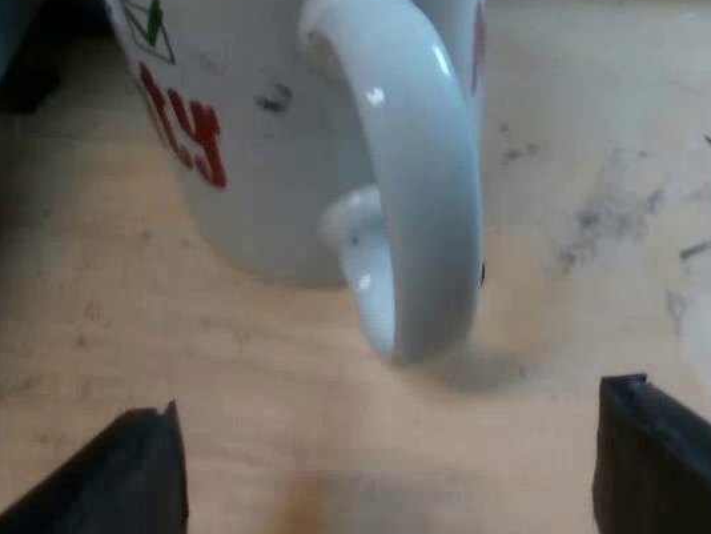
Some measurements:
Can you tell if point [12, 473] is more than 4 in away from the camera?
Yep
How far into the scene is point [25, 111], counting from the camera? Answer in a sentence.
The camera is 9.9 in from point [25, 111].
Depth estimate for point [228, 329], please. Tell me briefly.
Roughly 7.8 in from the viewpoint.
Compute the depth of point [47, 183] in camera coordinates. Tell me briefly.
Maybe 9.1 in.
How far from the camera would you say point [249, 297] is? Tell me briefly.
Depth: 8.0 in.
